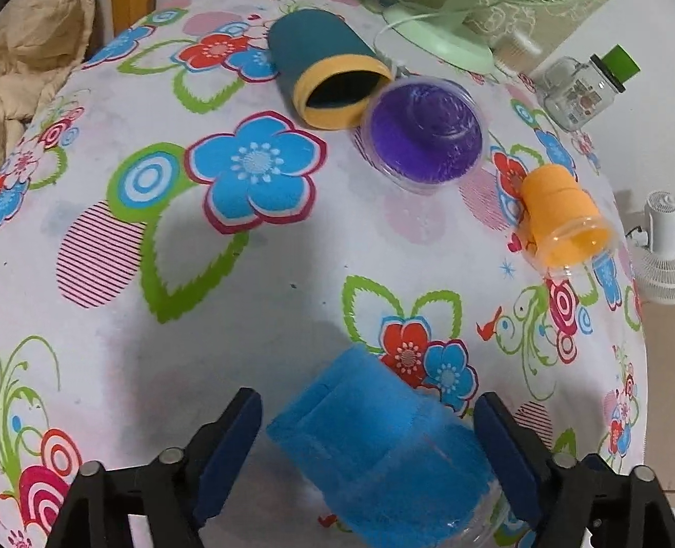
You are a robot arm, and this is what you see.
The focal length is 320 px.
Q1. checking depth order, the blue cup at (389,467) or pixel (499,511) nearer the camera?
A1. The blue cup at (389,467)

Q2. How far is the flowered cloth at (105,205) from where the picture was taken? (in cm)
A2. About 14.3 cm

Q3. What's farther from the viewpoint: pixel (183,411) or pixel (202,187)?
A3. Pixel (202,187)

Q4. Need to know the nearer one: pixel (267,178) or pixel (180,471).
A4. Pixel (180,471)

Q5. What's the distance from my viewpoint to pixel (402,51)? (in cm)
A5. About 29.0 cm

